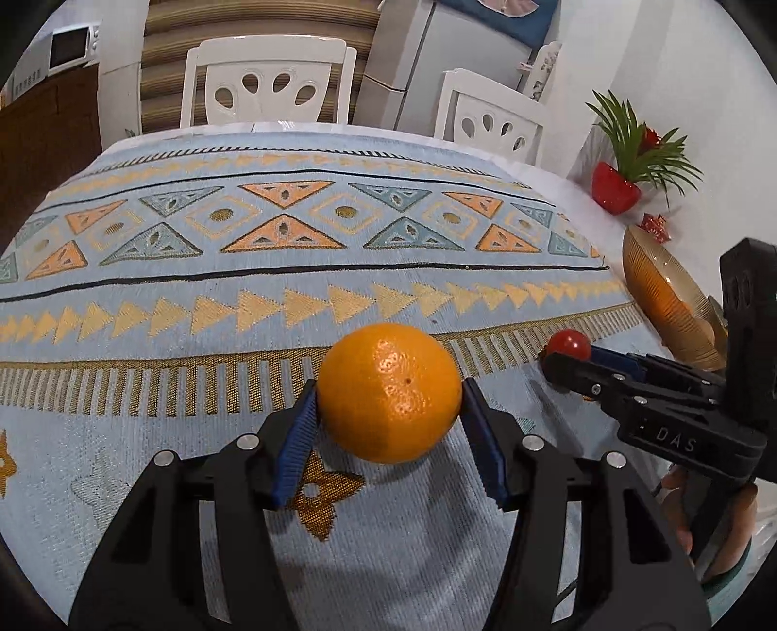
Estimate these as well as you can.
Input: Width across the orange, please. I need it in centimeters. Format: JSON
Output: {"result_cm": 5.4}
Input: What distance separates the red plant pot from the camera? I need it in centimeters. Format: JSON
Output: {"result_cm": 57.7}
Input: How far are the orange at pixel (389, 384) and the patterned cloth at pixel (176, 290) from each other? I need it in centimeters. Format: JSON
Output: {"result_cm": 13.9}
